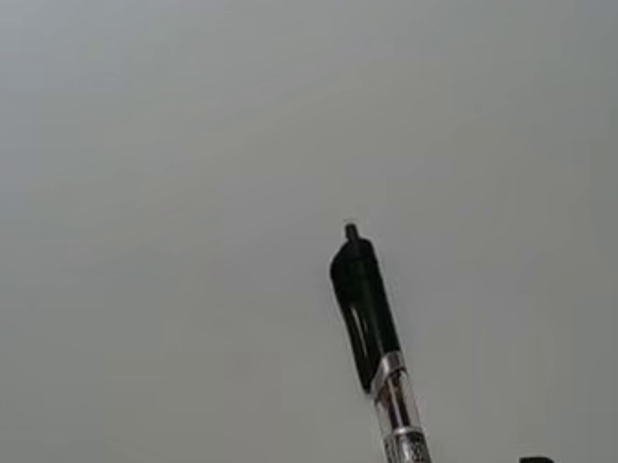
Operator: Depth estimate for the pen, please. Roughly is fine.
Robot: Looks like 195 mm.
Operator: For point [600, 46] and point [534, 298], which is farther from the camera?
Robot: Point [600, 46], by depth.
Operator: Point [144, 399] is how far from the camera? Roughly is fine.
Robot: Depth: 221 mm.
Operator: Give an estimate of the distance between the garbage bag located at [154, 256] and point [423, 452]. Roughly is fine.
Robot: This photo doesn't show any garbage bag.
